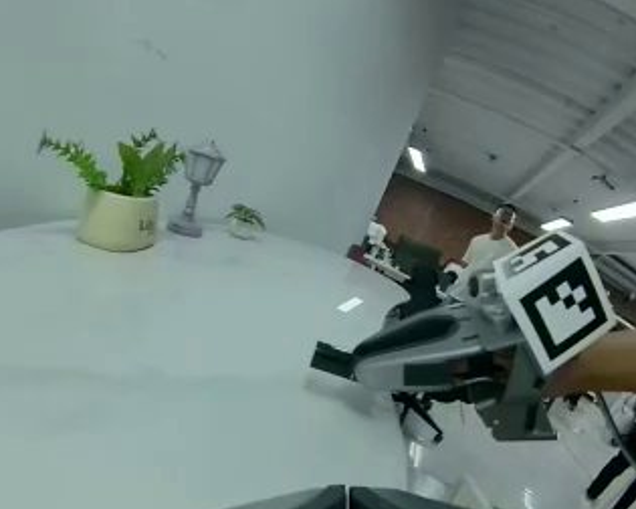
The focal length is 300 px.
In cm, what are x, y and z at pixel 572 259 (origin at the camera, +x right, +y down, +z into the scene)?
(15.8, -0.6, 15.7)

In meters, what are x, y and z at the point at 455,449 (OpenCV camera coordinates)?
(1.049, 1.443, 1.841)

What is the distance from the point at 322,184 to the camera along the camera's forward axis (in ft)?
4.48

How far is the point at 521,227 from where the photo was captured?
4761 millimetres

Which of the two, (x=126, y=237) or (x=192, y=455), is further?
(x=126, y=237)

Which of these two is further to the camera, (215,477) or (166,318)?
(166,318)

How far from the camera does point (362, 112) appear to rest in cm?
140.7

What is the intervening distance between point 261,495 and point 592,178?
4.46 metres

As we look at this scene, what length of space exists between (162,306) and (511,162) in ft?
16.27

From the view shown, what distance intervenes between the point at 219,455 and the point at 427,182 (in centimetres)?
536.2

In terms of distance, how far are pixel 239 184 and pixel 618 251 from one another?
5771mm

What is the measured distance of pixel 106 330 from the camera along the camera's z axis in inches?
9.40

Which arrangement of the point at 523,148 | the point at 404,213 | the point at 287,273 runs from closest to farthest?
the point at 287,273 → the point at 523,148 → the point at 404,213

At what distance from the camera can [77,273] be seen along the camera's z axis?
315 mm

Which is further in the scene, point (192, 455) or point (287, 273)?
point (287, 273)

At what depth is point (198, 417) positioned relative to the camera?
7.27 inches

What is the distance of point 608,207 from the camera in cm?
289.1

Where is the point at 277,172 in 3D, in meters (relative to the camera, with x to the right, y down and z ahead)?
(-0.133, -0.272, 1.035)

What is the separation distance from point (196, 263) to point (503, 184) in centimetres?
551.8

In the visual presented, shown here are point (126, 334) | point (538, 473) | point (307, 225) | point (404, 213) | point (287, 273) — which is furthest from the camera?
point (404, 213)

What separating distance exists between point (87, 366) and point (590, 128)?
10.994 ft

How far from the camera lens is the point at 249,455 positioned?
16.6cm

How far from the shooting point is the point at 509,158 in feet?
12.99
